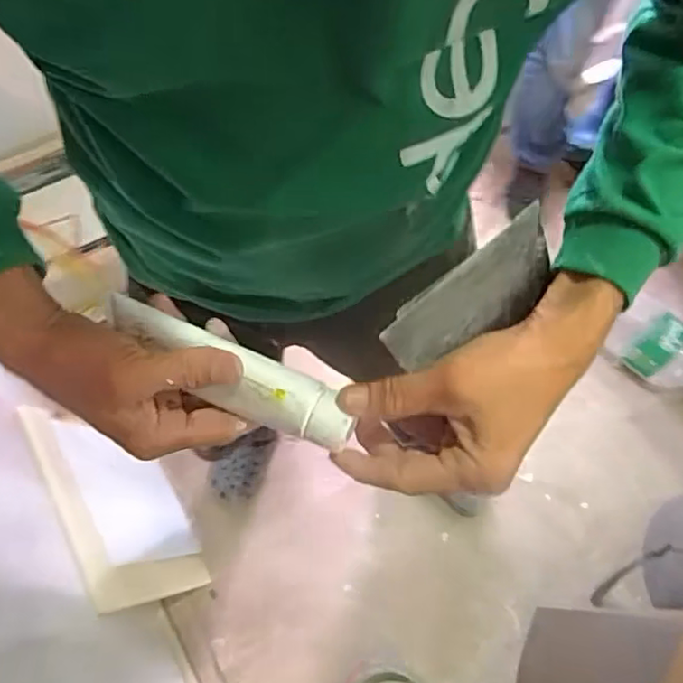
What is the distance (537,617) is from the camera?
1258 millimetres

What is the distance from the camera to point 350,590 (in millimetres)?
1237

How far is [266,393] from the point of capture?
0.33 metres

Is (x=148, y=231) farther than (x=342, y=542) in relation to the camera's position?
No

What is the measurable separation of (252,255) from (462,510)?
101.4 centimetres

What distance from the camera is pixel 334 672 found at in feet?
3.83

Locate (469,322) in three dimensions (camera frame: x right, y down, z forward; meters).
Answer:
(0.070, -0.010, 0.330)

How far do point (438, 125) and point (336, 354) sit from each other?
0.37 meters

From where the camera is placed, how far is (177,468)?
127.2 centimetres

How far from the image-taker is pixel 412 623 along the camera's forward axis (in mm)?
1209

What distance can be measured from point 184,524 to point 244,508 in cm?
12.6

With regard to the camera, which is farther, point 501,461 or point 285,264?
point 285,264

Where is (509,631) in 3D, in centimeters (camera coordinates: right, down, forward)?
(33.2, 57.5, 119.4)

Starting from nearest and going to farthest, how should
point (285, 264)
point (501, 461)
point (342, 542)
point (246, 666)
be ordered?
1. point (501, 461)
2. point (285, 264)
3. point (246, 666)
4. point (342, 542)

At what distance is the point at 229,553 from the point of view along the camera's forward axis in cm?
122.6

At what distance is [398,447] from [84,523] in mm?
749

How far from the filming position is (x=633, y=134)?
0.34 metres

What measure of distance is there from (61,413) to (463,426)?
933mm

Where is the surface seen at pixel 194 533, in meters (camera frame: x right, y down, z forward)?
(-0.298, 0.390, 1.227)

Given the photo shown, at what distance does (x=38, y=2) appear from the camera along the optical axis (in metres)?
0.23

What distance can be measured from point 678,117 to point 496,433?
194 mm

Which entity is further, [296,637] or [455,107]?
[296,637]

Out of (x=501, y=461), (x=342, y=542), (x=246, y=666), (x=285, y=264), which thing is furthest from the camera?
(x=342, y=542)
